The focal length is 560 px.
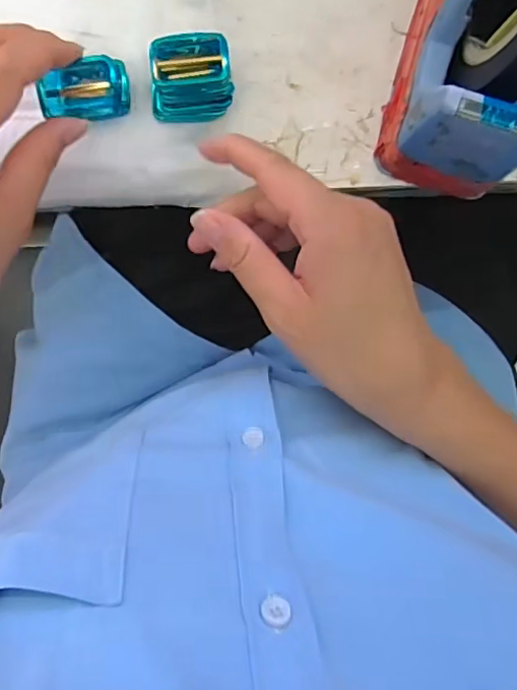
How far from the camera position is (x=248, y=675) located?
0.192 metres

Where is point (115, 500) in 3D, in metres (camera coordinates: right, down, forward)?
(-0.059, 0.063, 0.233)

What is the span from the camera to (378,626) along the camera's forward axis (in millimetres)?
222

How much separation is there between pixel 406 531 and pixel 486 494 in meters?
0.076

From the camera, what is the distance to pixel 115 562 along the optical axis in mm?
210

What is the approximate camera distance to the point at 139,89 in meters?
0.345

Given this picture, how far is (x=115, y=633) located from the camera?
19.1 cm

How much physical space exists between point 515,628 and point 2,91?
30.6 cm

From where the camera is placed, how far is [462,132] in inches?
10.90

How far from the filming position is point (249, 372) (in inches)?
12.73

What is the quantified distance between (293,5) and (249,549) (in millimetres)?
313

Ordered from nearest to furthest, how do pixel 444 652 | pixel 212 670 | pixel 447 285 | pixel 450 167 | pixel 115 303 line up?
pixel 212 670, pixel 444 652, pixel 450 167, pixel 115 303, pixel 447 285

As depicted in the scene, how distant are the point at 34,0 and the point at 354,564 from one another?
1.202ft

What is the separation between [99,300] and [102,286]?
11 mm

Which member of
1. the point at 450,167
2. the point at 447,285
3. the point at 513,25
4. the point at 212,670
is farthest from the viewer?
the point at 447,285

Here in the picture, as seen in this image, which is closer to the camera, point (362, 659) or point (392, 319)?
point (362, 659)

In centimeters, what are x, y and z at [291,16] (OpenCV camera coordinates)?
(2.1, -20.7, 34.1)

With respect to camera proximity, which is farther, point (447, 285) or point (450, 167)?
point (447, 285)

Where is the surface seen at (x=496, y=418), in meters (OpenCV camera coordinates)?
(0.128, 0.038, 0.320)

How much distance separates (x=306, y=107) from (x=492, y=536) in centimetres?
26.2

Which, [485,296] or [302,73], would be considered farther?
[485,296]

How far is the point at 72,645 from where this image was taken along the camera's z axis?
0.188 metres

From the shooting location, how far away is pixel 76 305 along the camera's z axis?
1.347 feet
